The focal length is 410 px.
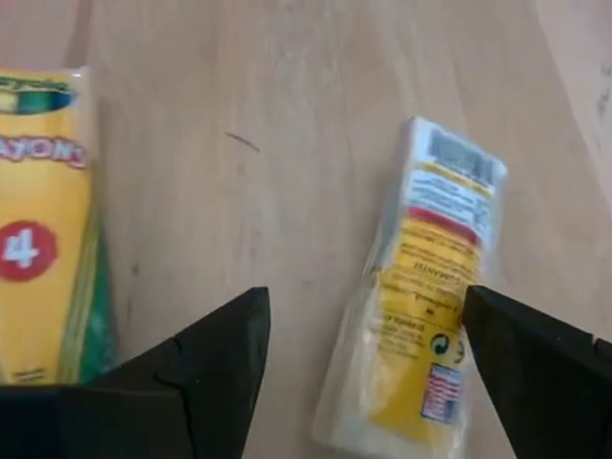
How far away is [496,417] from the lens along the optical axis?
11.6 cm

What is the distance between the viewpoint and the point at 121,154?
14.0 cm

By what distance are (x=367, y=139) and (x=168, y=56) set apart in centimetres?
8.0

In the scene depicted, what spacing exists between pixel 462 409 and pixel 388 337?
0.090 ft

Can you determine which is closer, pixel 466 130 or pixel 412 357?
pixel 412 357

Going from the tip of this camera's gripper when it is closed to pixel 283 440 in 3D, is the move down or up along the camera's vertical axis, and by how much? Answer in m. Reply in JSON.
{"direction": "down", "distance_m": 0.037}

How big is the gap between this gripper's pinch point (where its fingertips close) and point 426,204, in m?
0.033

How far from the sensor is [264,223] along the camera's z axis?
0.440ft

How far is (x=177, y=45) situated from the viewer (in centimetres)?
15.9

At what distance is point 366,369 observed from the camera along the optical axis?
0.102m

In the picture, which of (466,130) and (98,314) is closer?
(98,314)

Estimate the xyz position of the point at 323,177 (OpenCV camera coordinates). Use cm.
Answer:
(0.6, -1.8, 14.2)

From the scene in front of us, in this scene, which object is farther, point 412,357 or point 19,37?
point 19,37

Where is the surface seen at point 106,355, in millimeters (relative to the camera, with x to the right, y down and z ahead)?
(-50, 32, 106)

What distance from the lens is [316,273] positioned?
0.129 meters

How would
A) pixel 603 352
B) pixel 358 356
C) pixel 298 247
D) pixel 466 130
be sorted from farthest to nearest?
pixel 466 130
pixel 298 247
pixel 358 356
pixel 603 352

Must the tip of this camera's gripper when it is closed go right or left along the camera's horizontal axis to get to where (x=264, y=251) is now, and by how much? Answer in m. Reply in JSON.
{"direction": "left", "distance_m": 0.029}

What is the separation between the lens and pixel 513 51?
6.69 inches

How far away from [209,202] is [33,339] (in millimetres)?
60

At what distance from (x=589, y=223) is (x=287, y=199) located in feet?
0.354

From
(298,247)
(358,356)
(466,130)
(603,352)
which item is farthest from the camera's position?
(466,130)

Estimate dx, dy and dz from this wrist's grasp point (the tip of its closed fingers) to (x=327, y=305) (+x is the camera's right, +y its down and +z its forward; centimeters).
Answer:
(-1.0, 0.4, 1.7)

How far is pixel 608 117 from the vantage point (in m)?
0.160

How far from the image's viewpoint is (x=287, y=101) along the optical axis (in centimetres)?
15.2

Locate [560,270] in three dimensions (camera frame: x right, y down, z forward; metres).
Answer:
(0.086, 0.014, 0.134)
